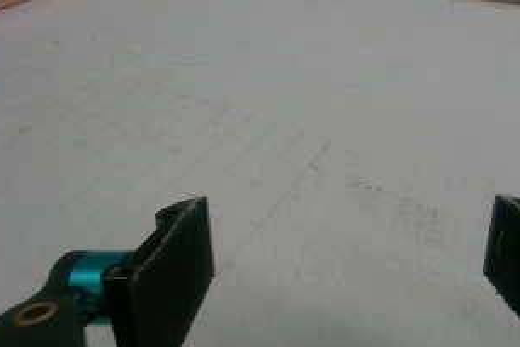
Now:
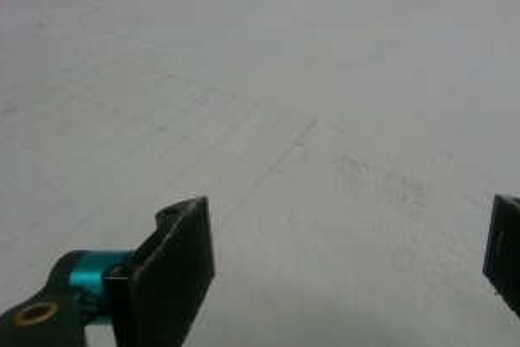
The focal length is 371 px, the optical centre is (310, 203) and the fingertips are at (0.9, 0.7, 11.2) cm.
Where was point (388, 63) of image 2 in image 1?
[400, 85]
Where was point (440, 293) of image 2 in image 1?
[459, 324]
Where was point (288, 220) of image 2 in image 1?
[304, 246]
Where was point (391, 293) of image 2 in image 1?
[410, 324]
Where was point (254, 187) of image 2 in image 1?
[269, 212]
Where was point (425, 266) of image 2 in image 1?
[443, 295]
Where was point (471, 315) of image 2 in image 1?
out of view
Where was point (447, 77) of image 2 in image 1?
[459, 100]
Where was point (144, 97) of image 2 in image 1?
[158, 117]
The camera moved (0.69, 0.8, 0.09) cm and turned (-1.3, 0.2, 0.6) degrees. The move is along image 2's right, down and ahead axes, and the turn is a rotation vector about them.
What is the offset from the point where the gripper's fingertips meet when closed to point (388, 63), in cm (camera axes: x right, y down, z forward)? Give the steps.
Same point in image 1: (400, 85)
Lens distortion: small
Without the rotation = (400, 85) rotated by (1.3, -0.2, -0.6) degrees = (398, 75)
Parallax in y = 75 − 63 = 12 px
Pixels from centre = 75 − 203 = -128 px
Depth = (focal length × move down − pixels from centre × move ahead) / parallax = (371 × 0.8 − (-128) × 0.09) / 12 = (296.8 − (-11.52)) / 12 = 308.32 / 12 = 25.7 cm
Right of the camera = (x − centre x) × depth / focal length = (388 − 310) × 25.7 / 371 = 5.4 cm
Down from the camera = (y − centre y) × depth / focal length = (63 − 203) × 25.7 / 371 = -9.7 cm
Offset = (right, down, depth) − fingertips = (5.4, -9.7, 25.7) − (0.9, 0.7, 11.2) = (4.5, -10.4, 14.5) cm
Is that point where the fingertips would close? no
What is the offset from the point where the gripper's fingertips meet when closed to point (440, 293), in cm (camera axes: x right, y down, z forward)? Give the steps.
Same point in image 1: (459, 324)
Lens distortion: small
Without the rotation = (459, 324) rotated by (1.3, -0.2, -0.6) degrees = (458, 313)
Parallax in y = 313 − 293 = 20 px
Pixels from centre = 313 − 203 = 110 px
Depth = (focal length × move down − pixels from centre × move ahead) / parallax = (371 × 0.8 − 110 × 0.09) / 20 = (296.8 − 9.9) / 20 = 286.9 / 20 = 14.3 cm
Right of the camera = (x − centre x) × depth / focal length = (440 − 310) × 14.3 / 371 = 5.0 cm
Down from the camera = (y − centre y) × depth / focal length = (293 − 203) × 14.3 / 371 = 3.5 cm
Offset = (right, down, depth) − fingertips = (5.0, 3.5, 14.3) − (0.9, 0.7, 11.2) = (4.1, 2.8, 3.1) cm
Is that point where the fingertips would close? no
